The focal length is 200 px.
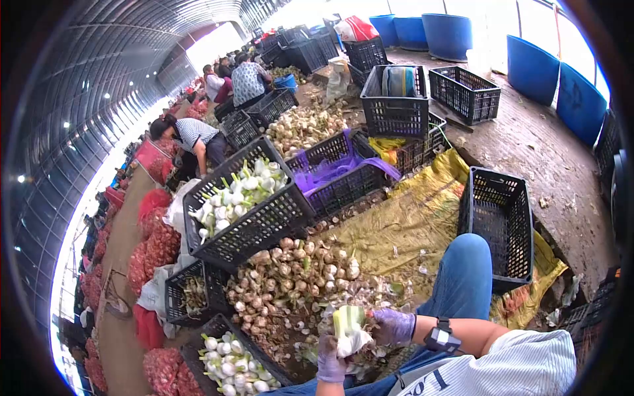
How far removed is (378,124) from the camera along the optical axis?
2.864ft

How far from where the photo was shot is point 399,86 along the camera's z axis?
75.1 cm

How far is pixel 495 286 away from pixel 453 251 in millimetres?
397

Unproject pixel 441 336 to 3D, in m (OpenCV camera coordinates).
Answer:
(0.209, 0.228, 0.242)

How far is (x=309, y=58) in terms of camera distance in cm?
230.9

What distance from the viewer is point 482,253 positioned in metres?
0.357

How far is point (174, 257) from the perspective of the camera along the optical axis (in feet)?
4.456

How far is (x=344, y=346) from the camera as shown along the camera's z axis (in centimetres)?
31.0

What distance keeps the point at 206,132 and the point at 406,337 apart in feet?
6.344

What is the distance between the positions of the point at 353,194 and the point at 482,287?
737 millimetres

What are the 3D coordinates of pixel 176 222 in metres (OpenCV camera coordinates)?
(-0.893, 0.123, 1.039)

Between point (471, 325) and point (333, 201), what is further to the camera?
point (333, 201)

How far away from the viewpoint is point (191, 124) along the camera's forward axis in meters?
1.441

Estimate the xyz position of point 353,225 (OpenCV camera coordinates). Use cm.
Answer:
(15.8, 10.3, 94.5)

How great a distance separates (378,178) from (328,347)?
81.3 centimetres

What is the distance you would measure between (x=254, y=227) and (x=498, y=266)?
0.992 meters

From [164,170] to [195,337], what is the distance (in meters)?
2.305

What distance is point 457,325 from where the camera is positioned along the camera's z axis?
0.868ft

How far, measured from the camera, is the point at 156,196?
195.9 centimetres
